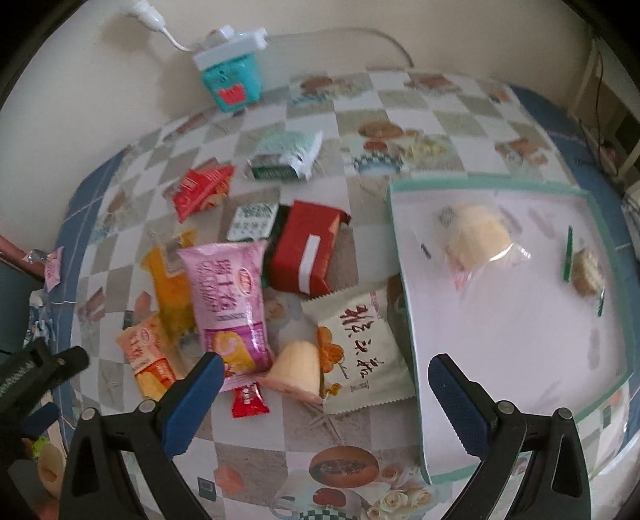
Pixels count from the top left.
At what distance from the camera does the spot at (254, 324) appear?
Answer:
157 millimeters
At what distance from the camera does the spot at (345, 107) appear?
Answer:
272 millimeters
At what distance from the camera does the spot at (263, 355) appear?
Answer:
161 millimeters
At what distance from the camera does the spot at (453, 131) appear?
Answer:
235 millimeters
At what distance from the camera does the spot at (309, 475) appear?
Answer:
149 millimeters
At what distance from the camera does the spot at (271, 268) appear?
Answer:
186 millimeters
